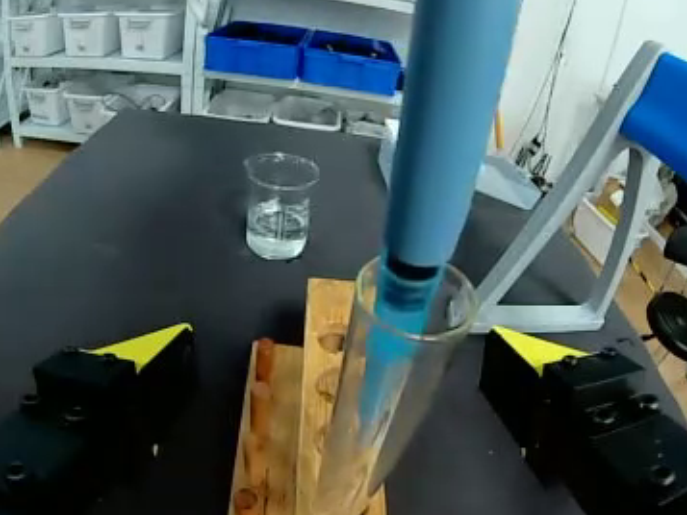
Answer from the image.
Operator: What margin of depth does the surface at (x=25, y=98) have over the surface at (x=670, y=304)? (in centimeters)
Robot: approximately 72 cm
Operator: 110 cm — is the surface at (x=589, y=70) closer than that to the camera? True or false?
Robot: false
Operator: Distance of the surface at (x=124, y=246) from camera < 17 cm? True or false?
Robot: false
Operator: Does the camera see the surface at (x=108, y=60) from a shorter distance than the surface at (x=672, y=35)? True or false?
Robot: true
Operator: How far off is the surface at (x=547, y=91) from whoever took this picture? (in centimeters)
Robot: approximately 216 cm
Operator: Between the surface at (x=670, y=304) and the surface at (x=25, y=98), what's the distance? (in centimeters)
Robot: approximately 333 cm
